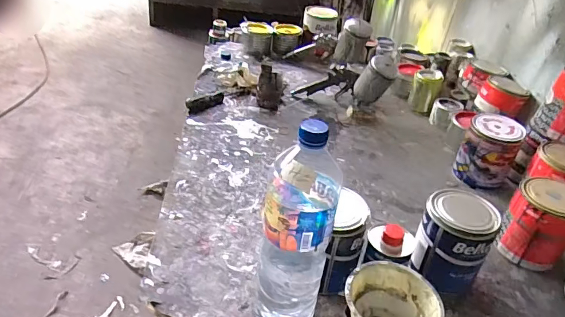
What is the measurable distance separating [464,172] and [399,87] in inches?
16.28

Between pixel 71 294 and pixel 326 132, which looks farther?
pixel 71 294

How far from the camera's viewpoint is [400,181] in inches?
36.08

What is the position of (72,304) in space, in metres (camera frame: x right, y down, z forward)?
(-0.817, 0.567, 1.636)

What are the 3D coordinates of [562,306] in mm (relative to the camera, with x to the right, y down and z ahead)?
(455, 241, 682)

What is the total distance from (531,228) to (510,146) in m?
0.208

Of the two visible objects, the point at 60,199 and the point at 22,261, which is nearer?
the point at 22,261

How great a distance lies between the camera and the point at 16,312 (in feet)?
5.152

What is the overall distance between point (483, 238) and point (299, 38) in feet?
3.122

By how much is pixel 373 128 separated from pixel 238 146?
37.1 centimetres

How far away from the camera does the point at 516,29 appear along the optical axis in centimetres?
115.2

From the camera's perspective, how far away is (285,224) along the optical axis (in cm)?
46.8

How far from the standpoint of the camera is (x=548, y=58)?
1.028m

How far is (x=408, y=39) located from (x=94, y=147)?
180.4 centimetres

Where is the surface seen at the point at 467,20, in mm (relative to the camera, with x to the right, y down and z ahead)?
(619, -460, 1405)

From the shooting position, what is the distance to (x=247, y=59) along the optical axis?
1.334m

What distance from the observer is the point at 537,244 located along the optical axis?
2.335ft

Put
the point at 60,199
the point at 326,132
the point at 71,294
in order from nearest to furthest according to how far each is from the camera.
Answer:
the point at 326,132 → the point at 71,294 → the point at 60,199

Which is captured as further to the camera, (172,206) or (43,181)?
(43,181)

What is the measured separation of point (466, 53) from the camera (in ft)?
4.342

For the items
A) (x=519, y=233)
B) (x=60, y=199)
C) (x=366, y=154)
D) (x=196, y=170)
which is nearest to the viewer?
(x=519, y=233)

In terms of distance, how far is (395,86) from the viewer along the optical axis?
1.244 metres

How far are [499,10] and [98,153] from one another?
2.076 meters
